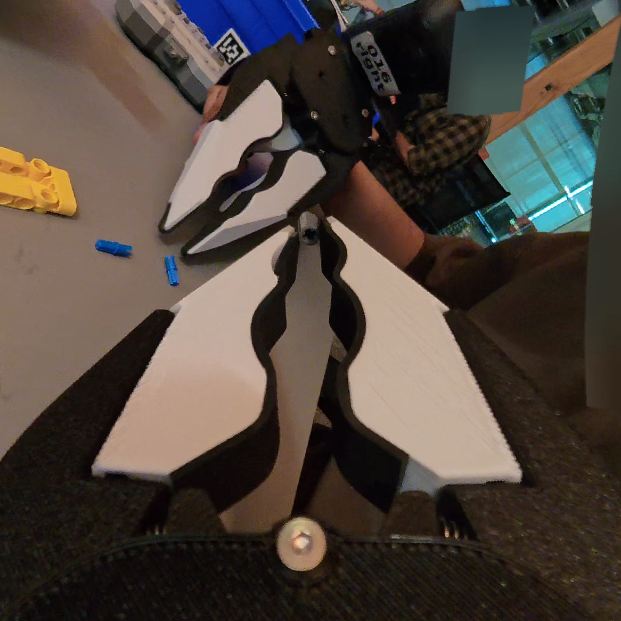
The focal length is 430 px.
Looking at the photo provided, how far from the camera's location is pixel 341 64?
25.5 cm

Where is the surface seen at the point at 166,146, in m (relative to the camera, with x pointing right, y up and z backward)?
(-0.099, 0.114, -0.284)

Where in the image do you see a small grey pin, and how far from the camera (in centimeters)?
(308,231), 13.6 centimeters

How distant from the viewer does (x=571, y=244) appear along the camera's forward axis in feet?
1.141

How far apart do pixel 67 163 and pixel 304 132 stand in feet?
0.451

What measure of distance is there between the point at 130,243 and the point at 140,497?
173mm

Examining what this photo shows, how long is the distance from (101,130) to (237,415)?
227 mm

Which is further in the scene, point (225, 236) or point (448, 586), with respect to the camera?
point (225, 236)

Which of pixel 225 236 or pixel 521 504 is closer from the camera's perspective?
pixel 521 504

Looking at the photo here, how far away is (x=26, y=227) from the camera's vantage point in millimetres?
167

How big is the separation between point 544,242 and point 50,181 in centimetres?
36.6

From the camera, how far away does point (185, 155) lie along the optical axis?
11.77 inches

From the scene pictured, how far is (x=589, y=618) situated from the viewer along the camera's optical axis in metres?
0.051

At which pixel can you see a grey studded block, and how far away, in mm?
[165, 38], 314 mm

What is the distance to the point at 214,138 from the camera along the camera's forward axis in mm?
218

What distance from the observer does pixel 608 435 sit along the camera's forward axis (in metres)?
0.206

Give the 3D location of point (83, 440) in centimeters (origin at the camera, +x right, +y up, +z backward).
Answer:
(-3.6, -2.0, -7.0)

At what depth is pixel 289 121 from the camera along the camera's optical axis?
0.263 metres
